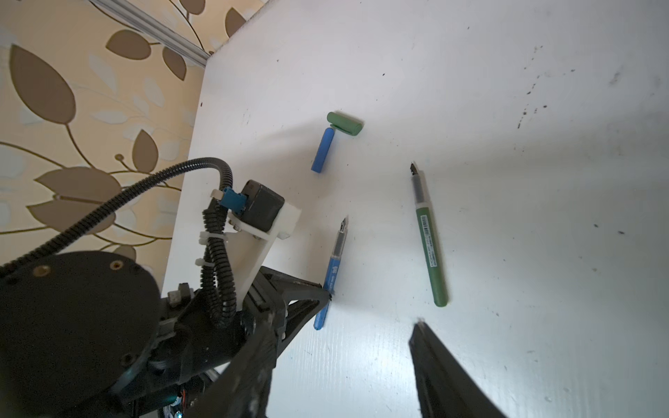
Turn the image a quarter turn anticlockwise: which of the matte green cap at 345,123 or the blue pen at 336,259 is then nearer the right-hand edge?
the blue pen
Always grabbing the leftmost remaining item in view, which of the blue cap at 323,150 or the smooth dark-green pen at 428,246 gets picked second?
the smooth dark-green pen
Which side of the blue cap at 323,150 is the smooth dark-green pen at 428,246 on, right or left?
right
